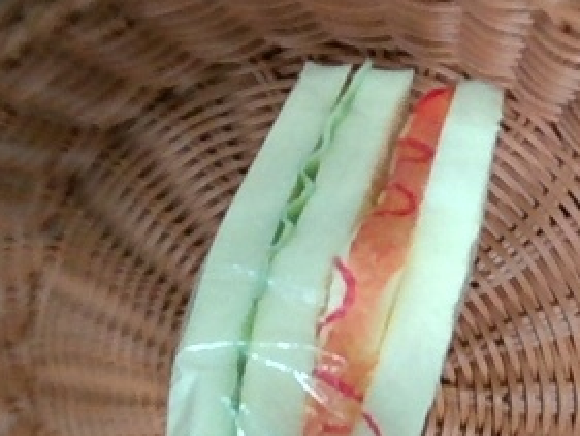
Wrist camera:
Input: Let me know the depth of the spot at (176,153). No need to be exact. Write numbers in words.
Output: ten inches
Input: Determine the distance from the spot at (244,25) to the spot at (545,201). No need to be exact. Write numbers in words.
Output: four inches
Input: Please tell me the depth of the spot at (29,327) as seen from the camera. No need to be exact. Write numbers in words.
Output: eleven inches
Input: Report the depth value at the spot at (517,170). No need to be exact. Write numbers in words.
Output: nine inches
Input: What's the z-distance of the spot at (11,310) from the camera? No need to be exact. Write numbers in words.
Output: eleven inches
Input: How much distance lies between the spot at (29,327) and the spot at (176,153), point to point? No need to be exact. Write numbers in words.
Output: three inches
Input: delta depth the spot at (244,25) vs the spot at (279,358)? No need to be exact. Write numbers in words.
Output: four inches
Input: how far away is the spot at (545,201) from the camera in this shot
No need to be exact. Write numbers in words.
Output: nine inches
